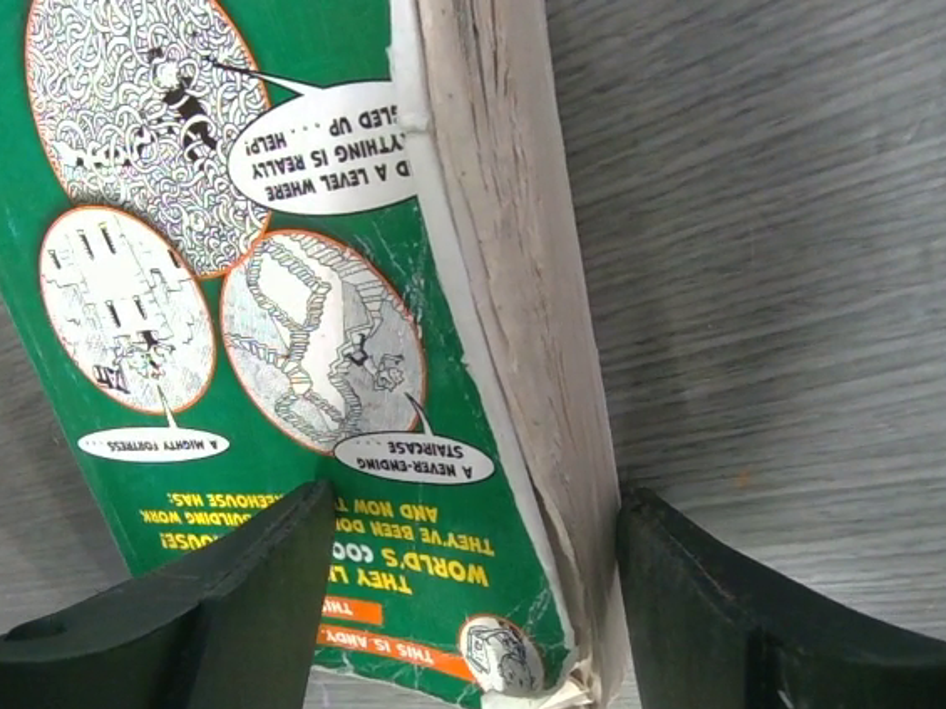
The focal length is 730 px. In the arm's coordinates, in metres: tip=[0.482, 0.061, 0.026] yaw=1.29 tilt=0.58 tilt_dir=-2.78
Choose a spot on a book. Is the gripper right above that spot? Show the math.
Book: at (257, 175)
Where the gripper would land: (472, 498)
Gap right in the picture ~ -0.032 m
Gap up in the picture ~ 0.064 m
Picture right, in the arm's axes = (cos(yaw), sin(yaw)) = (cos(1.29), sin(1.29)) = (0.277, 0.961)
Picture up, in the arm's axes = (-sin(yaw), cos(yaw)) = (-0.961, 0.277)
Move = gap right * picture right + gap up * picture up = -0.032 * (0.277, 0.961) + 0.064 * (-0.961, 0.277) = (-0.070, -0.013) m
New position = tip + move = (0.482, 0.061) + (-0.070, -0.013) = (0.412, 0.048) m
Length of the move = sqrt((-0.070)**2 + (-0.013)**2) = 0.071 m
Lined up (within 0.02 m)? 0.071 >= 0.02, so no
